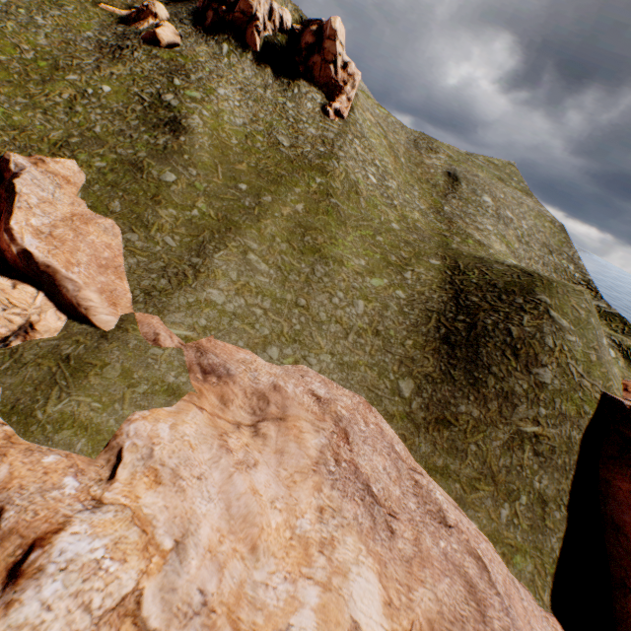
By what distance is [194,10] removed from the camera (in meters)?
42.7

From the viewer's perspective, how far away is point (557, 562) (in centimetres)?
2009

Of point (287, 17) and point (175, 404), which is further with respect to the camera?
point (287, 17)

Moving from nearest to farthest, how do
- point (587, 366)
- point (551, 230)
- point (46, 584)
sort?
1. point (46, 584)
2. point (587, 366)
3. point (551, 230)

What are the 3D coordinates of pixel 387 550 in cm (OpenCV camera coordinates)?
(350, 1135, 1523)

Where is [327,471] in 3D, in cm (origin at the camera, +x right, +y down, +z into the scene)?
(66, 836, 1688)

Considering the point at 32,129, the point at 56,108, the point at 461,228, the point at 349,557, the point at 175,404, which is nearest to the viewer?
the point at 349,557

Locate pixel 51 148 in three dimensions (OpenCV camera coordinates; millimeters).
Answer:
(-22557, -14293, 26984)

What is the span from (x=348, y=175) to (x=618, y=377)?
1312 inches

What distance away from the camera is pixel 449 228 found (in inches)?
1649

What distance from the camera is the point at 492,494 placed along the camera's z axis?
20.7 m

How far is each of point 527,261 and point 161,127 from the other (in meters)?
52.1

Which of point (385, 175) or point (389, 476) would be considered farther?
point (385, 175)

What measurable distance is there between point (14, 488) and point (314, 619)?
12.8 meters

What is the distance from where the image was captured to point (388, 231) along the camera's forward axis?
116 feet

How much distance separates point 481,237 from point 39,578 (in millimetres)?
49543

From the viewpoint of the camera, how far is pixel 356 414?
20.0 metres

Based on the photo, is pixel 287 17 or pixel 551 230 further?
pixel 551 230

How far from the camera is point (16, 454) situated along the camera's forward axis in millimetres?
13500

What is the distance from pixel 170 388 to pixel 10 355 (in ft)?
27.6

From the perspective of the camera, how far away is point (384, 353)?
2481 cm

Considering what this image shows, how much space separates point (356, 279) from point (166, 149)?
71.5 feet

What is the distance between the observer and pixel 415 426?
22.0 meters
